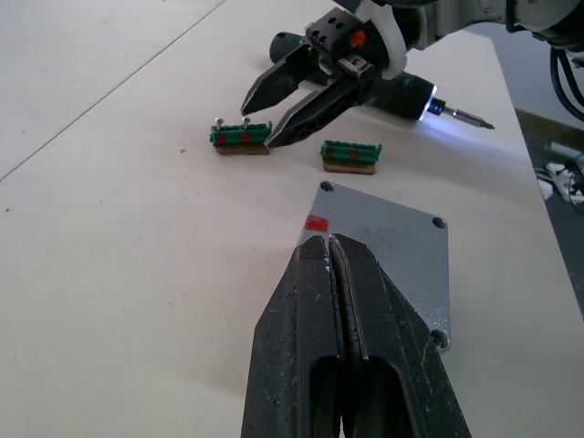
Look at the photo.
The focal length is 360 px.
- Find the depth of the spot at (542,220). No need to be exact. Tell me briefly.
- Roughly 275 millimetres from the viewpoint.
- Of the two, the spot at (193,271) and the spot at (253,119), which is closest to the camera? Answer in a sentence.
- The spot at (193,271) is closer.
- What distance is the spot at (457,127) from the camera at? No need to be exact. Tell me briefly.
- Roughly 341 millimetres from the viewpoint.
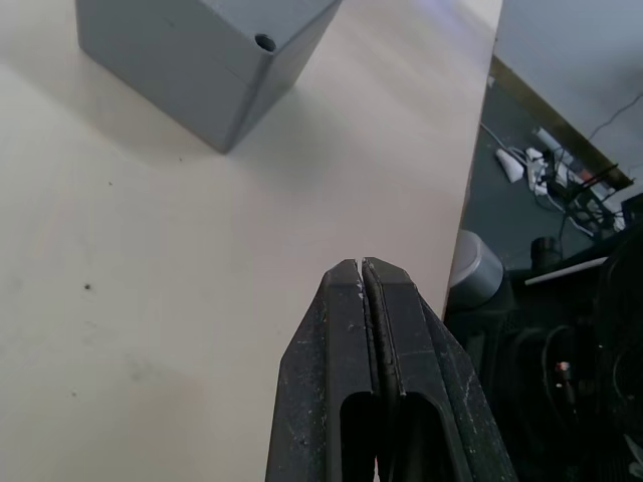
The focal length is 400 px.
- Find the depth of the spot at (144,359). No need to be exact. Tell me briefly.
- Roughly 117 millimetres from the viewpoint.
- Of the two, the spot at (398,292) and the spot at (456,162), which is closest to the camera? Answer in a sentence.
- The spot at (398,292) is closer.
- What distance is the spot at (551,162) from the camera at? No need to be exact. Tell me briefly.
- Roughly 1438 millimetres from the viewpoint.
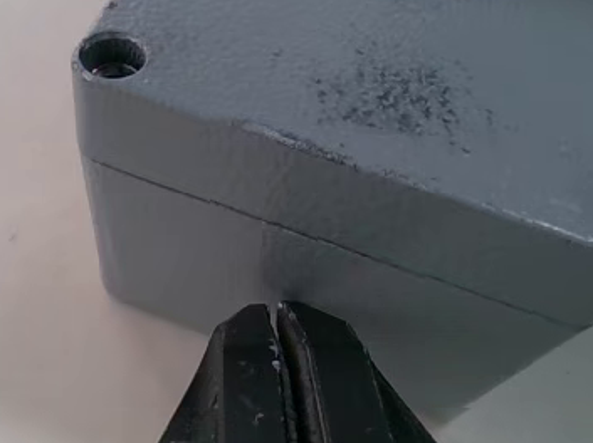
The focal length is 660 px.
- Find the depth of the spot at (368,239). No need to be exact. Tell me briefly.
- Roughly 82 millimetres from the viewpoint.
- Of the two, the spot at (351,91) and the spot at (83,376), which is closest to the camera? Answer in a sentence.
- The spot at (351,91) is closer.
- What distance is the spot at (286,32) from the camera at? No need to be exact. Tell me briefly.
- Roughly 85 millimetres from the viewpoint.
